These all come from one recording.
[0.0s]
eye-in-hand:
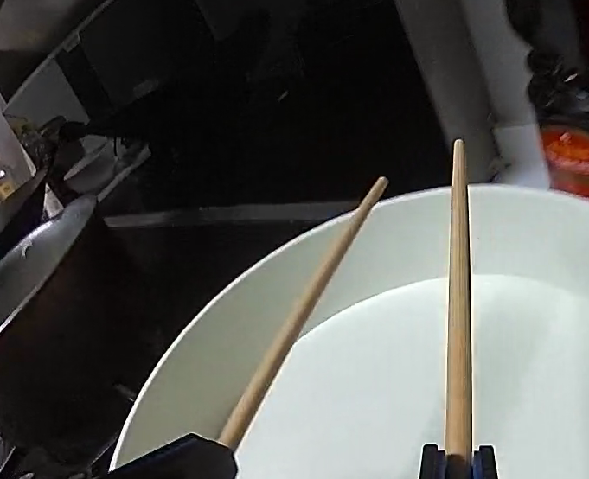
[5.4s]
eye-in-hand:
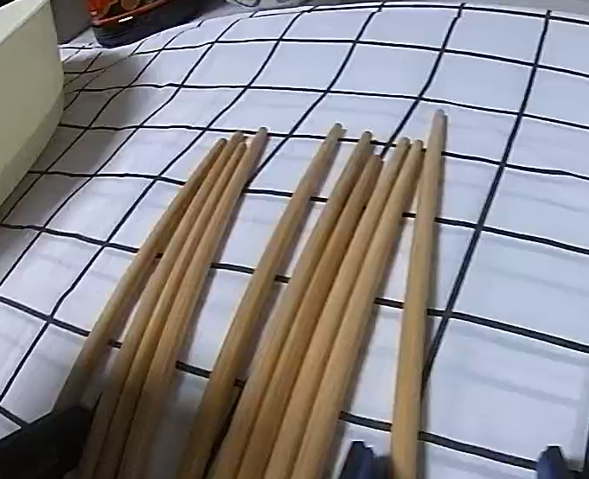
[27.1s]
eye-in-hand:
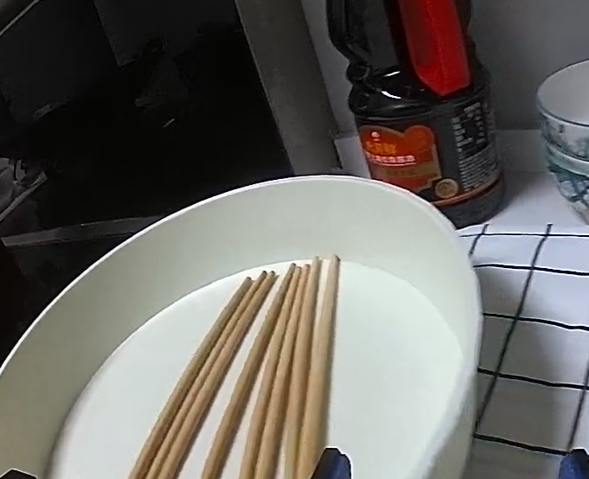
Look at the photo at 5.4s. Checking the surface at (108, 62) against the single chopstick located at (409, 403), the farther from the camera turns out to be the surface at (108, 62).
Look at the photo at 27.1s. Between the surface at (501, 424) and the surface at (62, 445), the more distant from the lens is the surface at (62, 445).
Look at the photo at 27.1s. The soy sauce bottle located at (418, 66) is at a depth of 32.8 centimeters.
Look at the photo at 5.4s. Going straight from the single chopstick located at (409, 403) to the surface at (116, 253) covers 13.3 centimeters.
